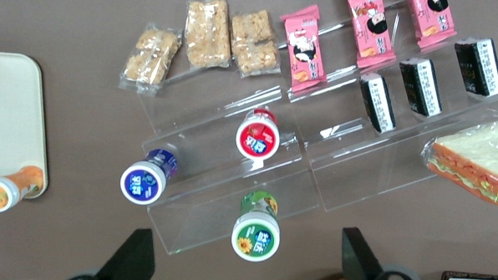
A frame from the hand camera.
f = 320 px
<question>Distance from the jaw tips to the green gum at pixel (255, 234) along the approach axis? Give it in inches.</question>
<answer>about 7.8 in</answer>
